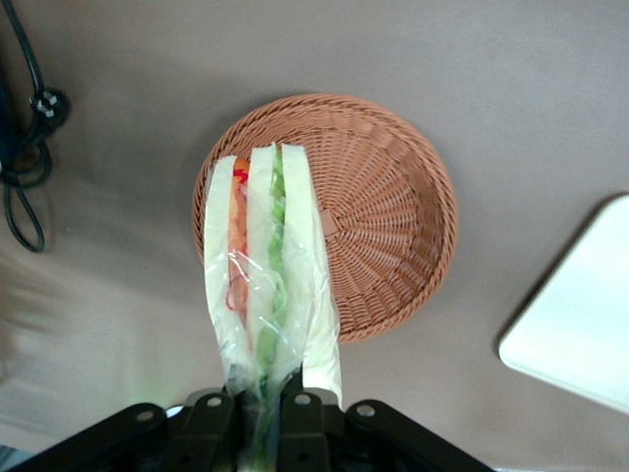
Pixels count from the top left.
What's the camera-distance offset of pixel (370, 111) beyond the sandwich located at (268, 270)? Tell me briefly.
Depth difference is 9.2 inches.

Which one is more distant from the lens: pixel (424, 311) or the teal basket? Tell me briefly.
No teal basket in view, so I can't say.

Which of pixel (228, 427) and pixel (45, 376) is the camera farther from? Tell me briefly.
My answer is pixel (45, 376).

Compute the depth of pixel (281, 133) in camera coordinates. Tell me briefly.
Maybe 16.6 inches.

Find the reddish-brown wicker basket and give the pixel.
(382, 214)

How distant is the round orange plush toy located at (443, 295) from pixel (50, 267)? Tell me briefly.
I can't spot any round orange plush toy.

